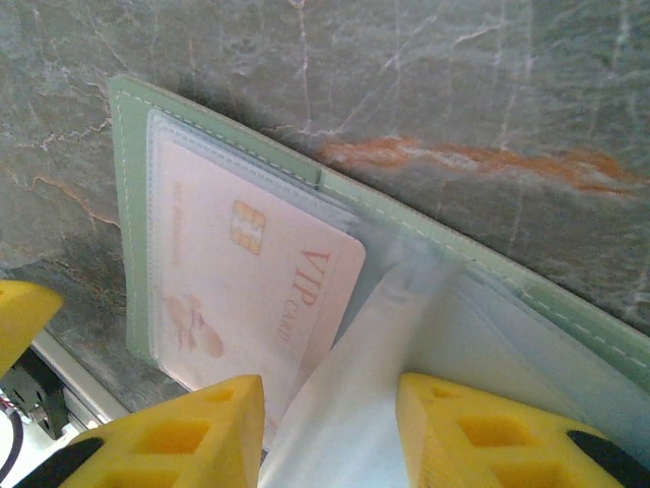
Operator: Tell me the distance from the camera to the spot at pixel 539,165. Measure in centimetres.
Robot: 6.2 cm.
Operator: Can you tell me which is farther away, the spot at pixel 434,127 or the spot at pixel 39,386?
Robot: The spot at pixel 39,386.
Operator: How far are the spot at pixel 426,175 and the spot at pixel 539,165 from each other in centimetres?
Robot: 1.9 cm.
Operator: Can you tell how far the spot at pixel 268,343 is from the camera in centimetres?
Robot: 10.4 cm.
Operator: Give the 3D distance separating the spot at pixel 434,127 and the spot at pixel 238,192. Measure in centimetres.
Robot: 4.3 cm.
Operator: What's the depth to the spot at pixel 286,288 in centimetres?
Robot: 9.1 cm.
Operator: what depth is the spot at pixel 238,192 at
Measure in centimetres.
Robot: 8.6 cm.
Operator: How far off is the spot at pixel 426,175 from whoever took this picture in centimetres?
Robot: 7.2 cm.
